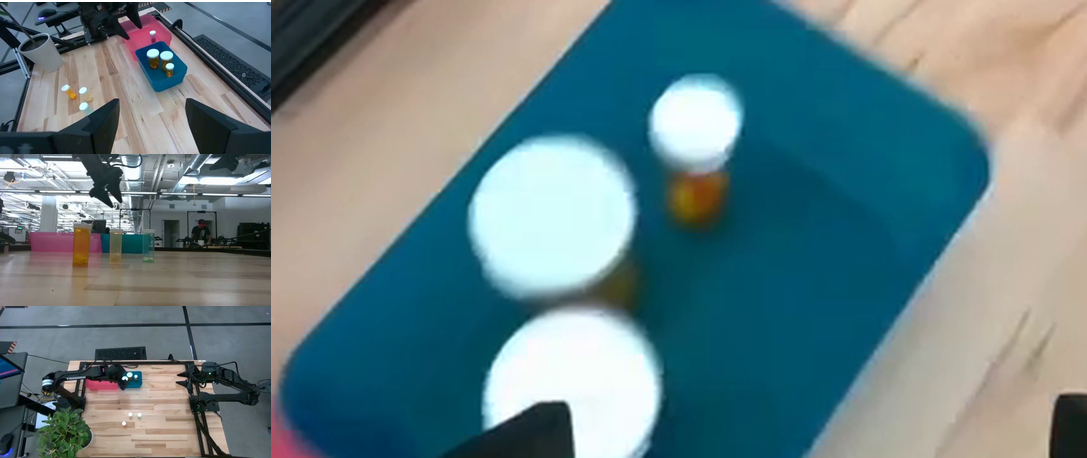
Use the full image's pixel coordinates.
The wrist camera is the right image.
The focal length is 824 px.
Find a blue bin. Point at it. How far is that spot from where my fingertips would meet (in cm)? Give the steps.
Where the fingertips would meet: at (808, 436), depth ~ 11.0 cm
Blue bin: at (829, 261), depth ~ 30.3 cm
Forward = object depth - fingertip depth = 30.3 - 11.0 = 19.3 cm
Right of the fingertips ~ 2.6 cm
Down from the fingertips ~ -3.0 cm
Straight-line distance = sqrt(forward**2 + right**2 + down**2) = sqrt(19.3**2 + 2.6**2 + (-3.0)**2) = 19.7 cm
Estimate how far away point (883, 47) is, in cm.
33.4
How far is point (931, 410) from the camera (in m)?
0.290
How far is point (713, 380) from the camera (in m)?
0.289
